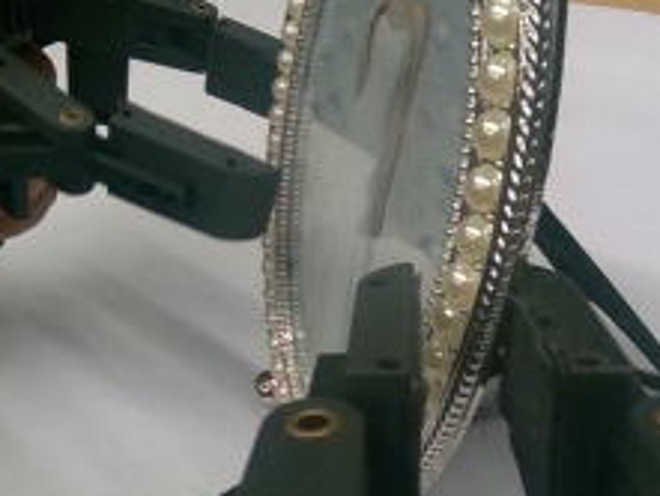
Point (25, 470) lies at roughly 21.9 centimeters from the camera.
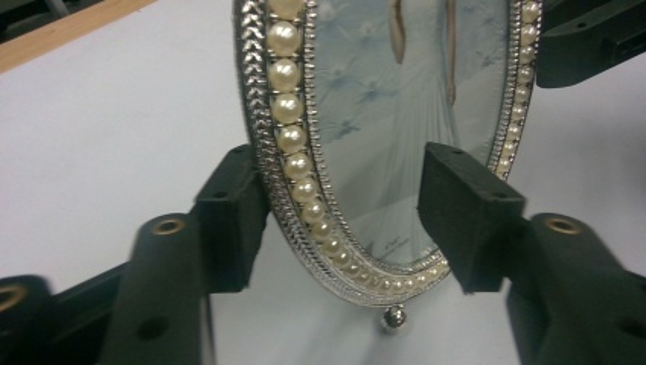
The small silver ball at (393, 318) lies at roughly 14.9 centimeters from the camera.
